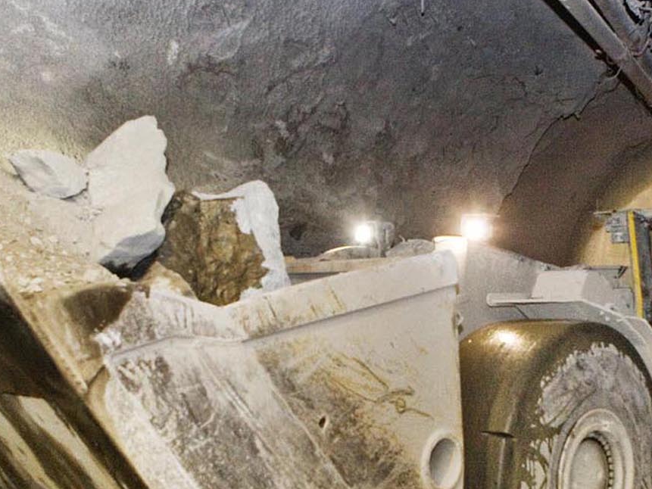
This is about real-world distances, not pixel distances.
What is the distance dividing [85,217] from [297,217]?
12.9 feet

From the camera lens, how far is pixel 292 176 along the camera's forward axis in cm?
725

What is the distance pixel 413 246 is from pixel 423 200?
3.83 m

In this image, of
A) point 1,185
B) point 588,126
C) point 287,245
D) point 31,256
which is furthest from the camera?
point 588,126

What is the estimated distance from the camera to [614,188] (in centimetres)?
1162

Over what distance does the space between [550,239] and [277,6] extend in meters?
4.82

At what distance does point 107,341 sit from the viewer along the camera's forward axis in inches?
105

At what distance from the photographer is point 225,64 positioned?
6.59 metres

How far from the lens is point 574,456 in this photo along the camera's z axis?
4223 millimetres

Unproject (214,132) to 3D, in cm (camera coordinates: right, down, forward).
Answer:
(-68, -68, 662)

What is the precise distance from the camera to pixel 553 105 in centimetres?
927

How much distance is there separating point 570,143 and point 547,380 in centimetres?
643

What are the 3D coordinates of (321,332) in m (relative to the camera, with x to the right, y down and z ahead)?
(-0.01, 0.27, 3.20)

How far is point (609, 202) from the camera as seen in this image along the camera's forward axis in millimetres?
11699

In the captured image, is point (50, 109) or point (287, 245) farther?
point (287, 245)

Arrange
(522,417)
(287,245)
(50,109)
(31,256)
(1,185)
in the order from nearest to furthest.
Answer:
(31,256)
(1,185)
(522,417)
(50,109)
(287,245)

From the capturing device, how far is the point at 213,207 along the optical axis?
3.94m

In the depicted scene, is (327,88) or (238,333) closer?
(238,333)

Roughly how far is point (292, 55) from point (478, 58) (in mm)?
2008

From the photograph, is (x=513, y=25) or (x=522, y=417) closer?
(x=522, y=417)

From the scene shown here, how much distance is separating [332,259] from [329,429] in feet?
4.54

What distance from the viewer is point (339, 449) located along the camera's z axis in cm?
322

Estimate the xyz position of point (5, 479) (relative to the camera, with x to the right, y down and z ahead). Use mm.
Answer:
(-1005, 742, 3295)
